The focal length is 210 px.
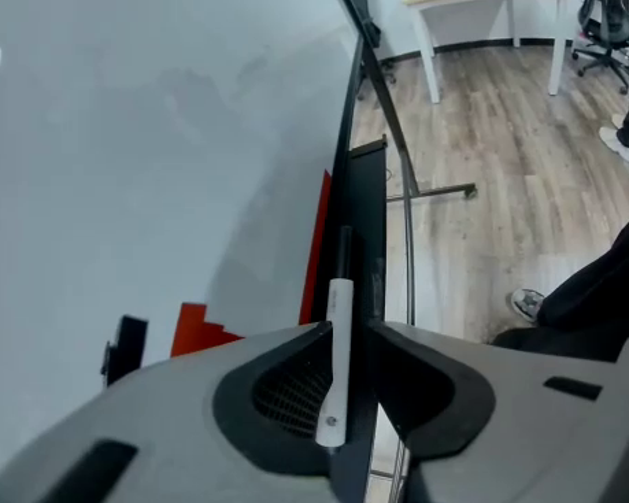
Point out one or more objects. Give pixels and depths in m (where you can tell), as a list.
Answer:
- white whiteboard marker (336, 350)
- black tray (362, 226): 0.158 m

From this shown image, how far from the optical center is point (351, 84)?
0.238 m

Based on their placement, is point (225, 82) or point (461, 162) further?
point (461, 162)

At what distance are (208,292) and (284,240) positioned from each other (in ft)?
0.180

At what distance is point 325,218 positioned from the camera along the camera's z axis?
0.165 m

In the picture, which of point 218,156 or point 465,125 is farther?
point 465,125

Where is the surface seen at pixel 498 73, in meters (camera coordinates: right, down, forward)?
(1.401, -1.342, 0.856)

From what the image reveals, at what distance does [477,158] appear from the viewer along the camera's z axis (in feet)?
2.763

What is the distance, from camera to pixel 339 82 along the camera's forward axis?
20.9 centimetres

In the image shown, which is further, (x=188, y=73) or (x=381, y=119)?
(x=381, y=119)

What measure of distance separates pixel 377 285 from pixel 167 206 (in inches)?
4.92

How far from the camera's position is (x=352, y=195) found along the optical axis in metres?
0.174

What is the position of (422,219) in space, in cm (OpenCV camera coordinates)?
(53.3, -14.7, 92.6)

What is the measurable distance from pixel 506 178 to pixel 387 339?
118.1 centimetres

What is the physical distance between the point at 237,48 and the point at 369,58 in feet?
1.658

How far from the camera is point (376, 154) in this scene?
0.578 ft

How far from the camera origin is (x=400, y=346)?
8.4cm

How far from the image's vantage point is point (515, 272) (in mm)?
629
